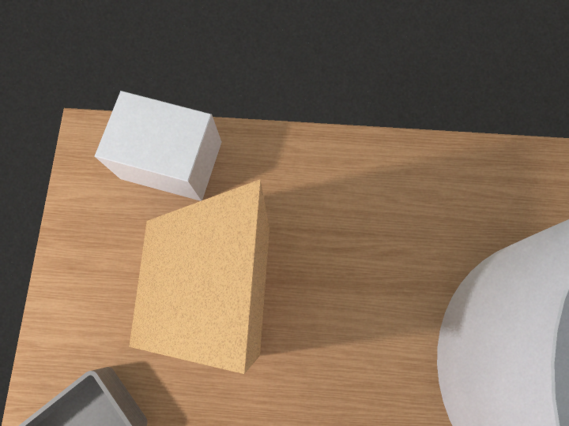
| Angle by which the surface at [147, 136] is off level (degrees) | 0° |
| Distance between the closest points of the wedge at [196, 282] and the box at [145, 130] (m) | 0.02 metres |
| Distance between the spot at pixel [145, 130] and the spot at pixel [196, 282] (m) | 0.15 metres |
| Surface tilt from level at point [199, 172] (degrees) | 90° |
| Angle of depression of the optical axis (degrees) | 76° |
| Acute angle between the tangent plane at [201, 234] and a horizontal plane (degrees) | 53° |
